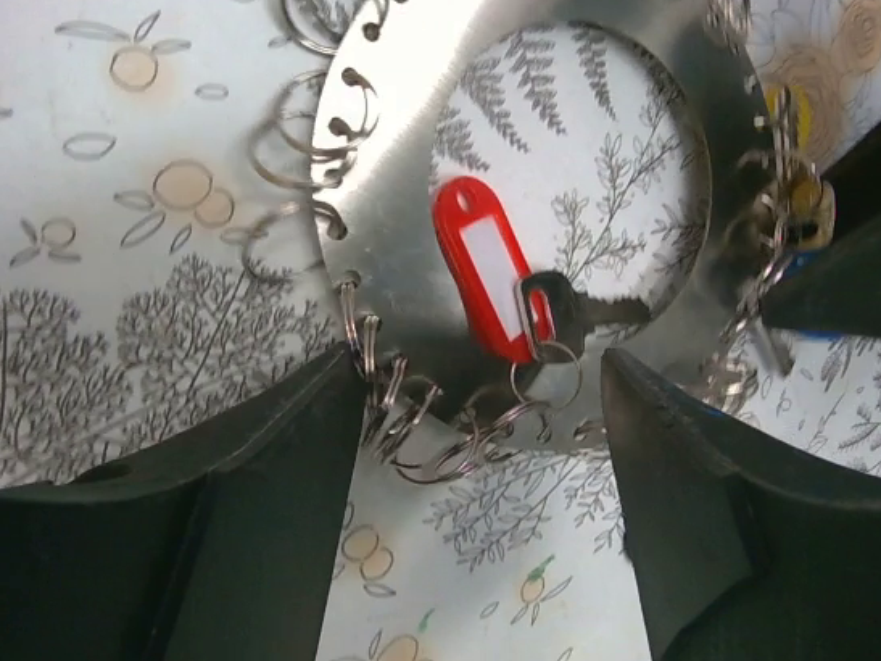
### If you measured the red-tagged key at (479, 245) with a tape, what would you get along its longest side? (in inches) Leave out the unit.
2.0

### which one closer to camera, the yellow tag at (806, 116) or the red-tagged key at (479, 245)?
red-tagged key

